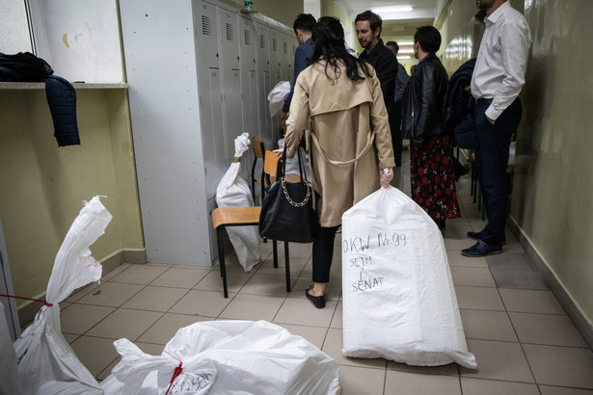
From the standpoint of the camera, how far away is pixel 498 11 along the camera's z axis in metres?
2.84

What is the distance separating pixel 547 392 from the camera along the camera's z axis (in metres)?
1.83

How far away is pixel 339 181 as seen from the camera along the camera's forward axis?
2.40m

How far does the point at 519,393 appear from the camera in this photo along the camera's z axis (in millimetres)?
1825

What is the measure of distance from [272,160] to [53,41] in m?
1.63

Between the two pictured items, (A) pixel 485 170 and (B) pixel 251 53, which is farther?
(B) pixel 251 53

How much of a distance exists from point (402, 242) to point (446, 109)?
5.55ft

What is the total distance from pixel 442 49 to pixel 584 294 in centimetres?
978

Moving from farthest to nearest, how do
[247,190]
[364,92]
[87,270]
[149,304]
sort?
[247,190] → [149,304] → [364,92] → [87,270]

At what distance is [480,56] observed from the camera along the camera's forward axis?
2.99m

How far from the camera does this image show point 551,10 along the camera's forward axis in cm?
281

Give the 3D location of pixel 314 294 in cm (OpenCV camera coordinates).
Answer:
(10, 55, 265)

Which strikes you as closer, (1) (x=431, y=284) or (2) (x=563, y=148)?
(1) (x=431, y=284)

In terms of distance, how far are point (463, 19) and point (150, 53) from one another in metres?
4.65

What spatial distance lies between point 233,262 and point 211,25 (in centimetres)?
165

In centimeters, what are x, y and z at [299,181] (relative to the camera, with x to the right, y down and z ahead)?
(2, -8, 245)

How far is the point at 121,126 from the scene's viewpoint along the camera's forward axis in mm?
3191

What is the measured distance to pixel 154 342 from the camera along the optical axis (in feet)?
7.53

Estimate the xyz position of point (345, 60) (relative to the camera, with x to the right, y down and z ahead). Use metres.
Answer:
(0.24, -0.67, 2.28)

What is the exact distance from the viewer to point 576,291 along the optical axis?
2.31 meters

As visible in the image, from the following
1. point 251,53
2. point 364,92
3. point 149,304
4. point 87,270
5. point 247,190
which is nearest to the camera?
point 87,270

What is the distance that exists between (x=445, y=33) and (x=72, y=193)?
8397 mm

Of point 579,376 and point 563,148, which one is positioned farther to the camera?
point 563,148
